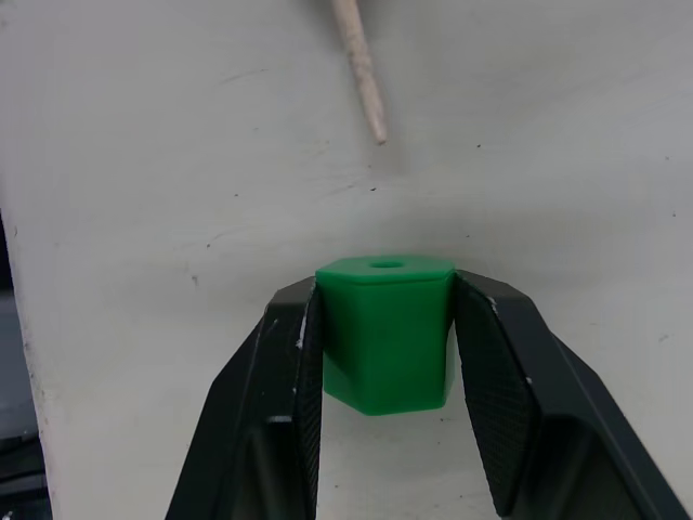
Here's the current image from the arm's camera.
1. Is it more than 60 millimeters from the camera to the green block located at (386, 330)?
yes
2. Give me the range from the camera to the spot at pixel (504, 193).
106 millimeters
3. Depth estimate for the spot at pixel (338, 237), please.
108 millimeters
